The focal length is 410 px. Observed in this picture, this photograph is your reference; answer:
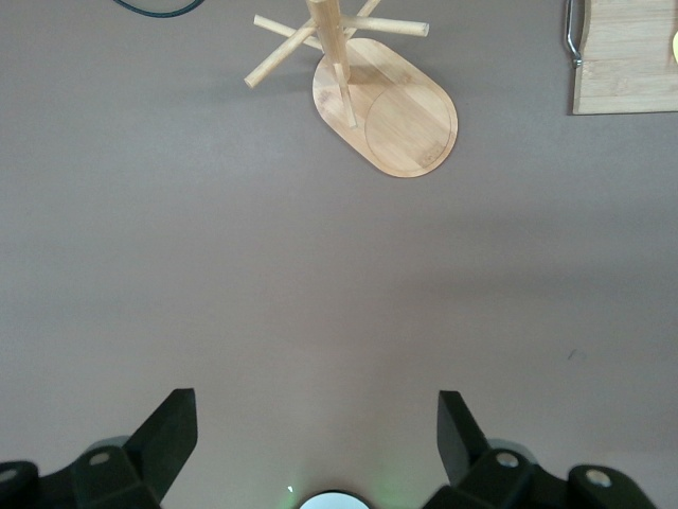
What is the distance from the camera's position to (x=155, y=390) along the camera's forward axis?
688mm

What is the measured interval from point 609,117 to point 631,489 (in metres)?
0.616

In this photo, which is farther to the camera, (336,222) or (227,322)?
(227,322)

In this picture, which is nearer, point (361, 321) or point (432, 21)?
point (432, 21)

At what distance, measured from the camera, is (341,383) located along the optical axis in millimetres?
668

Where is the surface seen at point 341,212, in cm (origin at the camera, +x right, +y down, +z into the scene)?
(-0.1, -6.9, 61.2)

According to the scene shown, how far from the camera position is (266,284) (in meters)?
0.640

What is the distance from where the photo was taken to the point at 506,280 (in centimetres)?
62.0

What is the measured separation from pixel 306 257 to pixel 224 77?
28.3 cm

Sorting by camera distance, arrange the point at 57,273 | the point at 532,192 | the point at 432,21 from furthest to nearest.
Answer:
the point at 57,273 > the point at 532,192 > the point at 432,21

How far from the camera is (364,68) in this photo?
559 millimetres

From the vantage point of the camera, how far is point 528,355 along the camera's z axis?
2.107 feet

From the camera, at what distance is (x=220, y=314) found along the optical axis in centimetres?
65.4

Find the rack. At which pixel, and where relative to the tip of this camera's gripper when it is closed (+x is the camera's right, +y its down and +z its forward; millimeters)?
(408,117), offset (102, -259, 406)

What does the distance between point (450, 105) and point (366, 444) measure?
0.549m

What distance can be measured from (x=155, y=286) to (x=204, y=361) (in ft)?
0.473

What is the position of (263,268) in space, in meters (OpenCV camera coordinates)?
(-0.122, 0.015, 0.635)

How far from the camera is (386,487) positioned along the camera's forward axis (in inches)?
27.69
